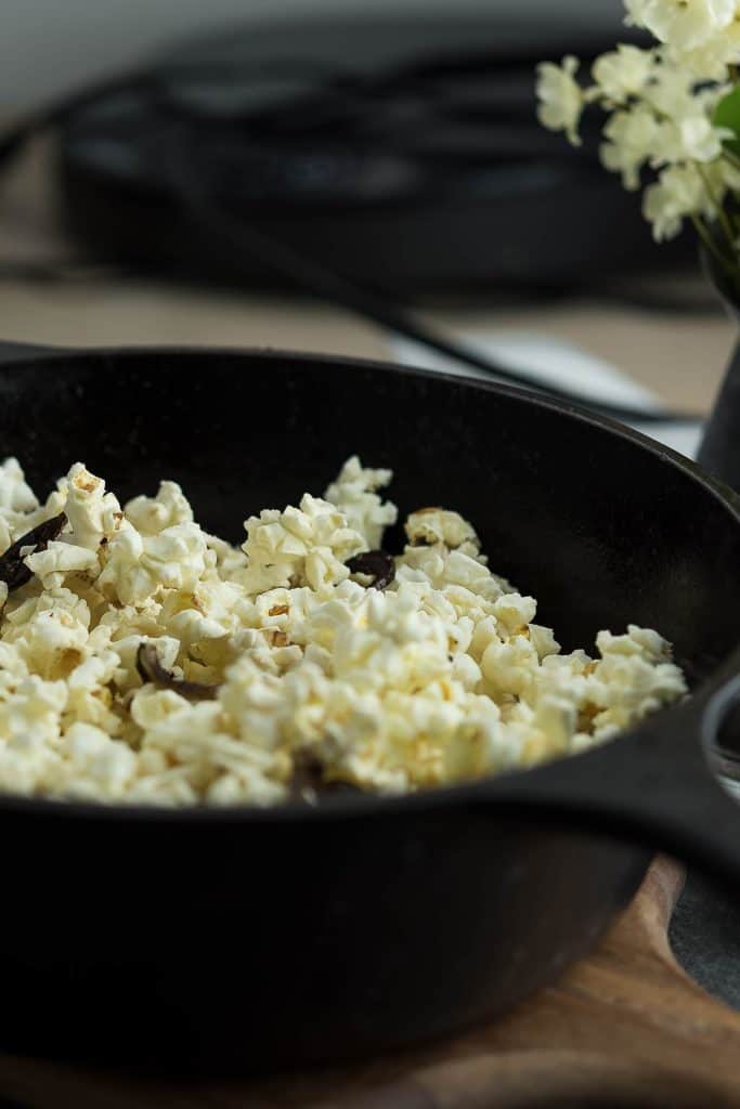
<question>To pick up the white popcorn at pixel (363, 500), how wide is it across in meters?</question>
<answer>0.020 metres.</answer>
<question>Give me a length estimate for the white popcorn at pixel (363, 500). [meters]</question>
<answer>0.029 metres.</answer>
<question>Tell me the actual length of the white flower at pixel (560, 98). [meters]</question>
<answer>0.031 metres.</answer>
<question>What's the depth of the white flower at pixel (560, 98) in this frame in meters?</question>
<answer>0.872 metres.</answer>
